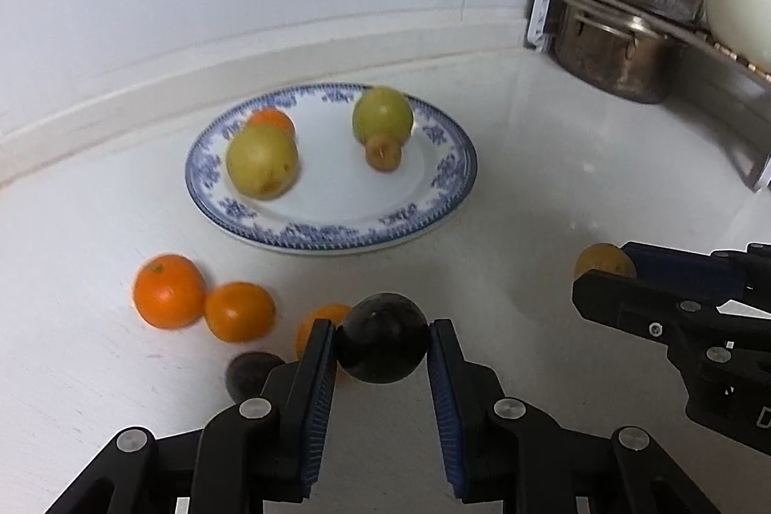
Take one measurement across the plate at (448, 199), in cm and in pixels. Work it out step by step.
Physical size ≈ 21.4 cm
Opposite edges: (184, 174), (477, 161)
Apparent size = √((477 − 184)² + (174 − 161)²) = 293 px
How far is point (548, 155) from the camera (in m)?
0.341
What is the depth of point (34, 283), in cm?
20.5
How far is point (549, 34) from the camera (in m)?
0.539
